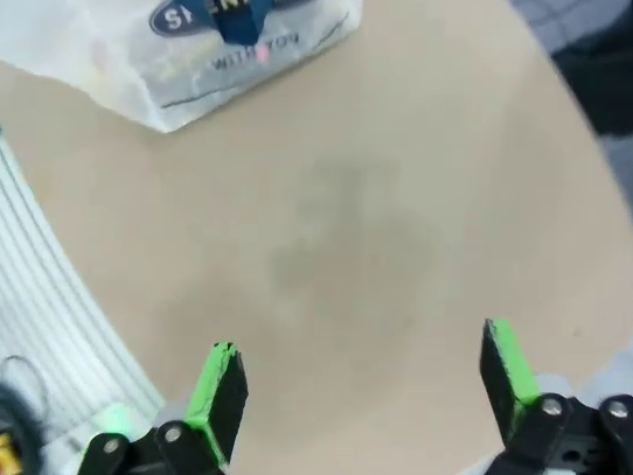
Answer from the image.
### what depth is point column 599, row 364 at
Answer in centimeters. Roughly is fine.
approximately 44 cm

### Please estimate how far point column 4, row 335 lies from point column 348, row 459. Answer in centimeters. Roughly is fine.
approximately 57 cm

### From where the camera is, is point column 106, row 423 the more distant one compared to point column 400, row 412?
yes

